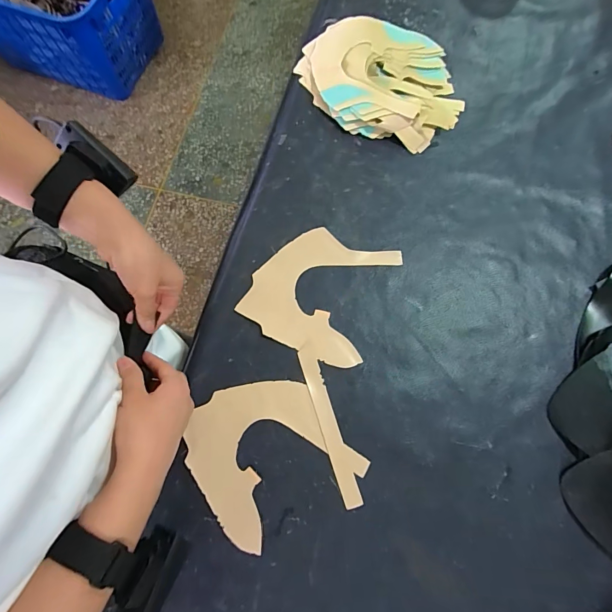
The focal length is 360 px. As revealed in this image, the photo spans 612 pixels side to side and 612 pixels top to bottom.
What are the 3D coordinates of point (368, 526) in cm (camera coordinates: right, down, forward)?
(6.6, 23.2, 38.1)

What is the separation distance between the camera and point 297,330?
43.5 cm

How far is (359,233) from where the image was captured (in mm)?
469

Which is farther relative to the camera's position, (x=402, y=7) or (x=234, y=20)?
(x=234, y=20)

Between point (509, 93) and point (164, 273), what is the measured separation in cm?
54.3

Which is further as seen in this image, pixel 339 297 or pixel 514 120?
pixel 514 120

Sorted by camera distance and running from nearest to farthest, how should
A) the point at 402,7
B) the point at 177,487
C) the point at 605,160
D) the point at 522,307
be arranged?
the point at 177,487
the point at 522,307
the point at 605,160
the point at 402,7

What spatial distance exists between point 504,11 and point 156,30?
1.50 m

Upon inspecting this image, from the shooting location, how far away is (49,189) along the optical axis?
0.978 feet

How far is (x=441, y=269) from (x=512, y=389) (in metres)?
0.16

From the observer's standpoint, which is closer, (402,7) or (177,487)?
(177,487)

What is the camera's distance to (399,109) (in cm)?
48.5

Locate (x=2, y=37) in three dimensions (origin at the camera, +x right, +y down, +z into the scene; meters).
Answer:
(-1.095, -0.965, 1.299)

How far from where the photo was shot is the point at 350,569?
1.226 feet

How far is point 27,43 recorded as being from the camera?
4.255ft

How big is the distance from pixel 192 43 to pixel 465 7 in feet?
4.51

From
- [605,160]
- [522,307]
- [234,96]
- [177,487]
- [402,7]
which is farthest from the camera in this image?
[234,96]

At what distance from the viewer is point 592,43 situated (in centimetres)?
54.6

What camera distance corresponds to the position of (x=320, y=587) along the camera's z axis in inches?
14.55

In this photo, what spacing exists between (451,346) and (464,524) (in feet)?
0.62

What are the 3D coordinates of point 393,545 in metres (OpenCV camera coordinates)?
(0.091, 0.251, 0.377)

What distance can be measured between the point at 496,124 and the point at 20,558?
660mm

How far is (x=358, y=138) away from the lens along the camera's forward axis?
1.658ft
